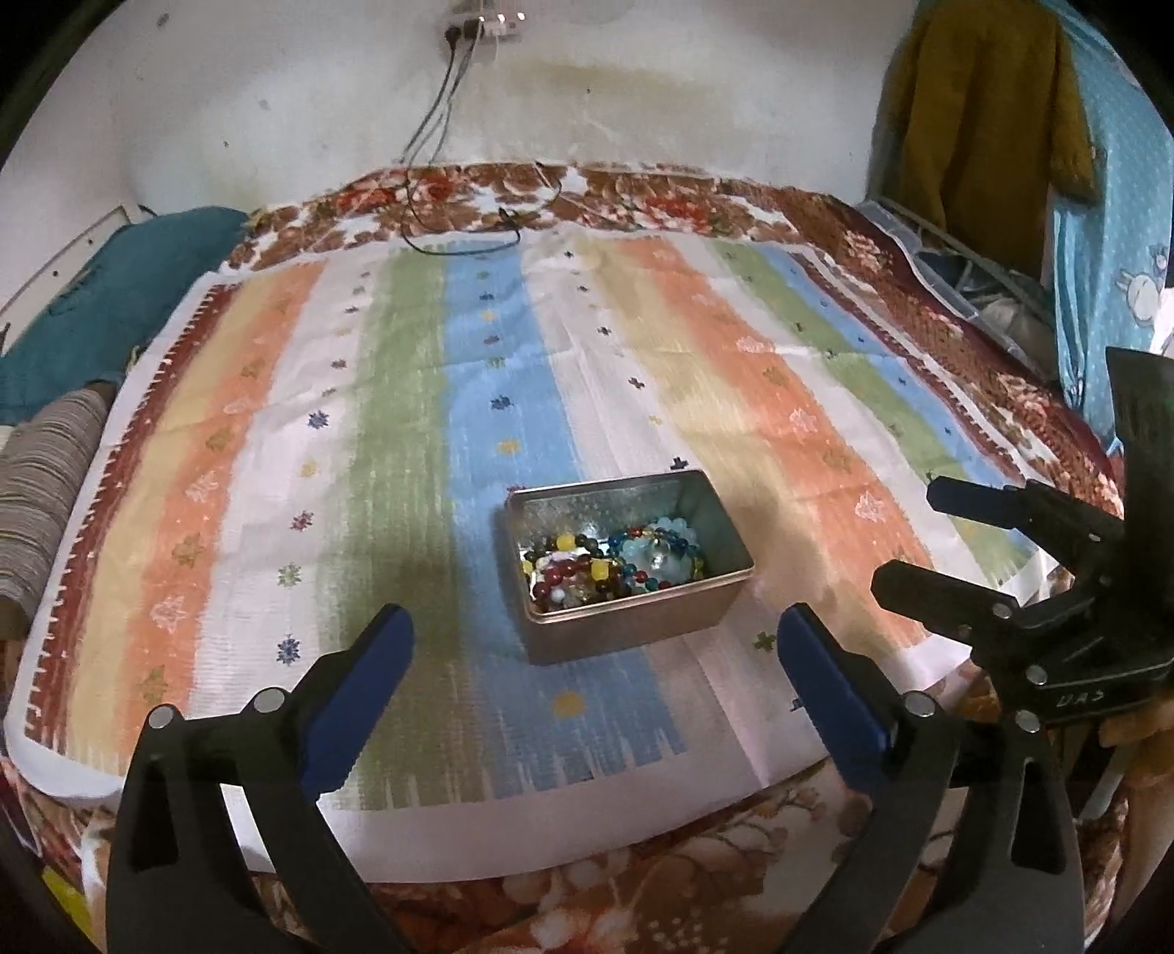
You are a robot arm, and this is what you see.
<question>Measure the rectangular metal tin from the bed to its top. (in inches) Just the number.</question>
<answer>2.2</answer>
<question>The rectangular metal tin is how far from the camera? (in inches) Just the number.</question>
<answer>12.4</answer>
